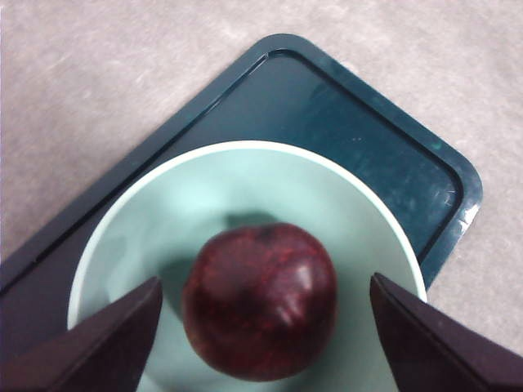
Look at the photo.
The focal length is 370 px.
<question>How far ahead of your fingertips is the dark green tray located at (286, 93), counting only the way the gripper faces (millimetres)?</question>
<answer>129 millimetres ahead.</answer>
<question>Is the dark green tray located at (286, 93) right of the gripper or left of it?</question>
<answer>Easy: right.</answer>
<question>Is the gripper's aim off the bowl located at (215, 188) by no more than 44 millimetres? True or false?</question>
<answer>true</answer>
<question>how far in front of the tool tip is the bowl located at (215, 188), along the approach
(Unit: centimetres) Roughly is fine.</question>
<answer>Approximately 5 centimetres.</answer>
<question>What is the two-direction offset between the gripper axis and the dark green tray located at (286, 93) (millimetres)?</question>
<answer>It's 10 millimetres to the right and 51 millimetres up.</answer>
